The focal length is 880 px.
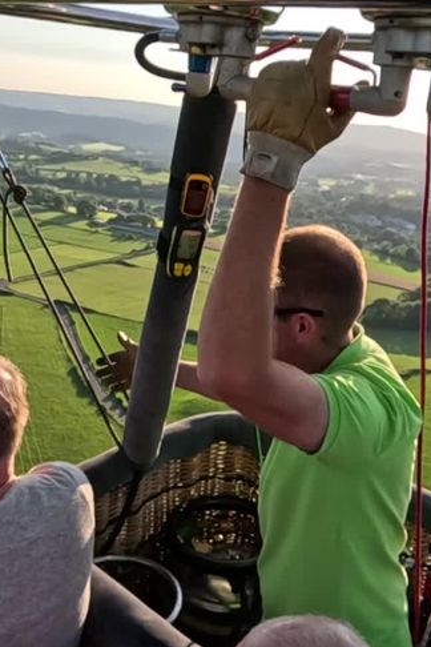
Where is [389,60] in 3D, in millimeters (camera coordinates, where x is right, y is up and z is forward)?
(182, 276, 930)

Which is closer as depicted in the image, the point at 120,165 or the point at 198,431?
the point at 198,431

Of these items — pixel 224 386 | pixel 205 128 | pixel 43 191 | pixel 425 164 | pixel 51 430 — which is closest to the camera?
pixel 224 386

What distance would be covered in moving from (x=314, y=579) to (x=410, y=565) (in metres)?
0.64

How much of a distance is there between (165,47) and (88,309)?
4.08 ft

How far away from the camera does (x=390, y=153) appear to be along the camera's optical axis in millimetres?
1700

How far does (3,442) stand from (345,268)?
542 mm

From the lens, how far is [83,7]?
1.38 metres

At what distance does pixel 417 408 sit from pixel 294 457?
179 mm

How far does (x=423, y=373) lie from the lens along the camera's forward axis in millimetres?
1381

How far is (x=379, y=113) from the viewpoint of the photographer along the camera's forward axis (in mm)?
938

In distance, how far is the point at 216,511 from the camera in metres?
2.10

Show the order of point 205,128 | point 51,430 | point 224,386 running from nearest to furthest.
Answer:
point 224,386
point 205,128
point 51,430

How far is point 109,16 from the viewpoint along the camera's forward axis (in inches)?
57.0

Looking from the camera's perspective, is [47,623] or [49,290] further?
[49,290]

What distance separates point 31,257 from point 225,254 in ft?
2.32

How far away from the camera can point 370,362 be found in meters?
1.19

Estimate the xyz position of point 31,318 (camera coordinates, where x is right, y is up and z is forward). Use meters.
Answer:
(-0.64, 0.02, 3.06)

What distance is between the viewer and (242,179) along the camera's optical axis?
102cm

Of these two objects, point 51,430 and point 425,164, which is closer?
point 425,164

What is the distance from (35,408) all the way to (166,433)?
3.43ft

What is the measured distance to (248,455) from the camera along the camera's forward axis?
7.05 feet

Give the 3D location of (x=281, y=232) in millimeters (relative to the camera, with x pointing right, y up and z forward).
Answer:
(75, 103, 1001)
